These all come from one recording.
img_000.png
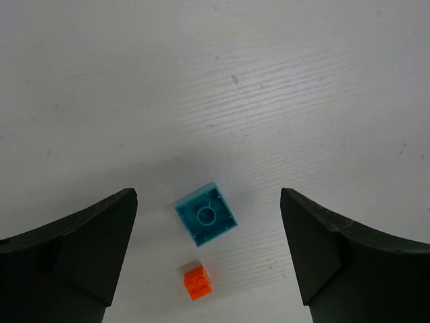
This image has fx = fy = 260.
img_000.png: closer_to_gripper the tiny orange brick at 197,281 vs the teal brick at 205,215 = teal brick
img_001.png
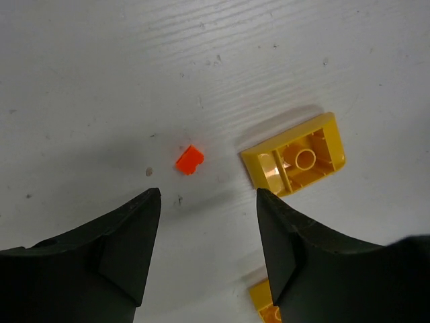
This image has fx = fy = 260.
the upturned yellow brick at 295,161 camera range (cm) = 15.9
